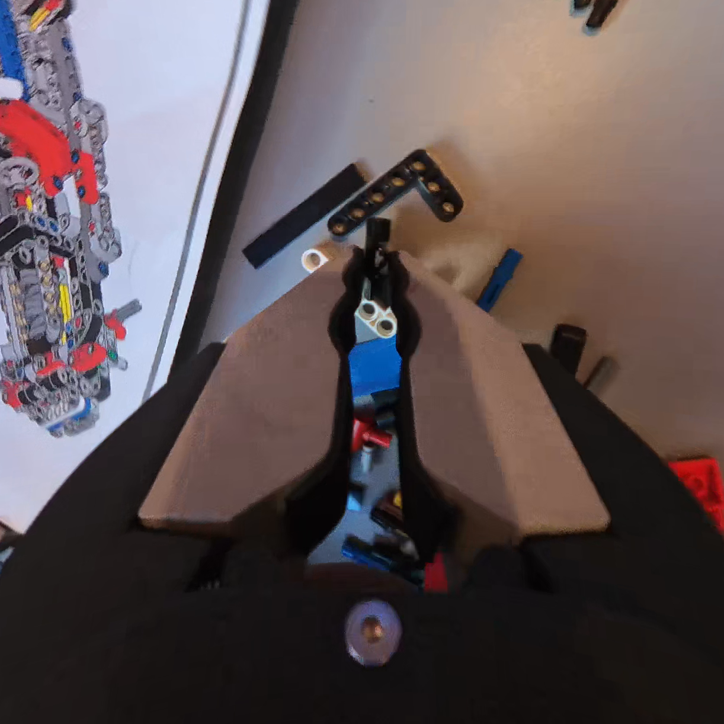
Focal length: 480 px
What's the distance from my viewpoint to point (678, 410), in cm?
Approximately 15.9 cm.
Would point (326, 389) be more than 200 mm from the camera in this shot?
no
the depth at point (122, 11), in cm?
Its depth is about 12.4 cm.
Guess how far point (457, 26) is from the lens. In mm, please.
131 mm.
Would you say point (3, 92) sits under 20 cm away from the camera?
yes
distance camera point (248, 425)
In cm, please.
That's 8.0 cm.
